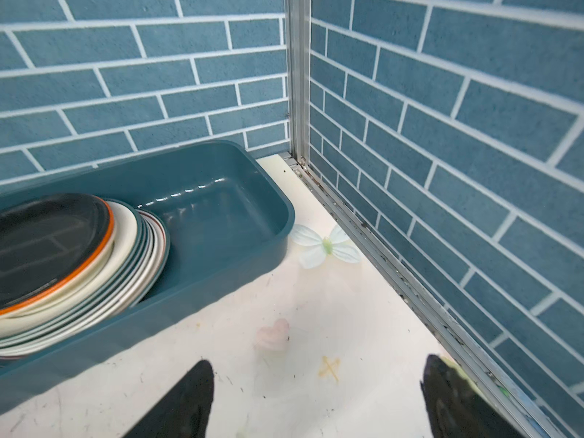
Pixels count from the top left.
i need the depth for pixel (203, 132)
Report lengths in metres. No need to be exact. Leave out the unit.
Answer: 0.49
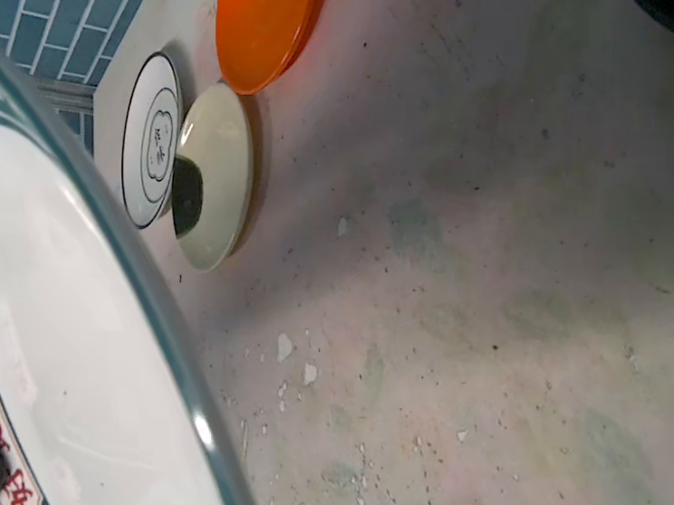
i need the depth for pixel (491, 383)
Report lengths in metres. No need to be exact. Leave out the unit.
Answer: 0.29
